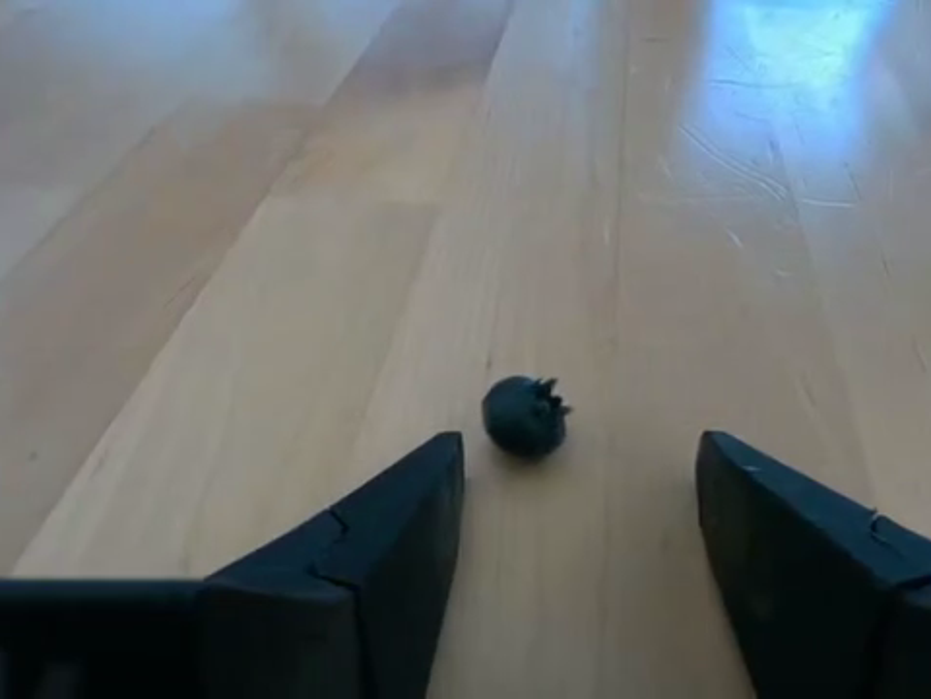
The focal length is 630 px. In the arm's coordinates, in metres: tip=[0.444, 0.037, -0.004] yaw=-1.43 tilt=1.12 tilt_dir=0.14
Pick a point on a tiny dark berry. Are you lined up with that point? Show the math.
Tiny dark berry: at (526, 416)
Where the gripper would land if it went straight down: (585, 467)
Offset right in the image ≈ -0.010 m
Offset up in the image ≈ 0.005 m
Image right, in the arm's axes = (cos(yaw), sin(yaw)) = (cos(-1.43), sin(-1.43)) = (0.140, -0.990)
Image up, in the arm's axes = (-sin(yaw), cos(yaw)) = (0.990, 0.140)
Move = offset right × image right + offset up × image up = -0.010 × (0.140, -0.990) + 0.005 × (0.990, 0.140) = (0.004, 0.011) m
Target = tip + move = (0.444, 0.037) + (0.004, 0.011) = (0.448, 0.048) m
Length of the move = √(0.004² + 0.011²) = 0.012 m
Lined up (within 0.02 m)? 0.012 < 0.02, so yes
